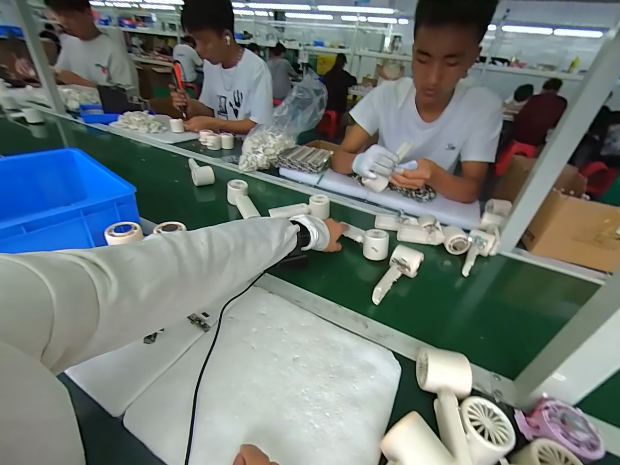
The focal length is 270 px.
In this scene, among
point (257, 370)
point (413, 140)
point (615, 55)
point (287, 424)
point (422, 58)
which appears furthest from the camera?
point (413, 140)

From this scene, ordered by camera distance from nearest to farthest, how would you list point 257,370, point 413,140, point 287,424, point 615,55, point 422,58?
point 287,424 < point 257,370 < point 615,55 < point 422,58 < point 413,140

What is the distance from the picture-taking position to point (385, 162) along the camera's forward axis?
0.706 metres

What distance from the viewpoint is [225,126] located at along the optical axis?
1297 mm

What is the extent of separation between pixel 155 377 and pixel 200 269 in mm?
157

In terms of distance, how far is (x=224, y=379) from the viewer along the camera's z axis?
34.8cm

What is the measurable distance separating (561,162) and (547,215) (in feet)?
0.478

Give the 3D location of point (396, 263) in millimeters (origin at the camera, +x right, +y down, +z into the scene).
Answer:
(171, 62, 534)

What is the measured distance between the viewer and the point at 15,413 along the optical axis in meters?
0.182

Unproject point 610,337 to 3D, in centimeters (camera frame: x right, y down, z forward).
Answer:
(31.1, 10.9, 28.0)

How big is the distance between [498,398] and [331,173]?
29.24 inches

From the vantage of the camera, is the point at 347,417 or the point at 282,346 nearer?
the point at 347,417

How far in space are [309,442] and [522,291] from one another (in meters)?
0.675

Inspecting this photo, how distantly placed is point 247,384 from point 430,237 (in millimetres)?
548

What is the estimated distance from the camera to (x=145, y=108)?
1284mm

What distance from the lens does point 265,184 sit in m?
0.954

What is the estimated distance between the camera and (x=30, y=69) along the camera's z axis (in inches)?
57.73

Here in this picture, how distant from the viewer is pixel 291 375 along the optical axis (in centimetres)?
36.2

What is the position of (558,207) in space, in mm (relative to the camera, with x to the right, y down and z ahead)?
(589, -58, 641)

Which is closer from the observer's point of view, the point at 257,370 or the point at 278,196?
the point at 257,370

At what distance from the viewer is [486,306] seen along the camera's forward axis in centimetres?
73.3

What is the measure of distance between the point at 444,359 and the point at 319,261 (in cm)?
36.0

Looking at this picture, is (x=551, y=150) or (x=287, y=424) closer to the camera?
(x=287, y=424)
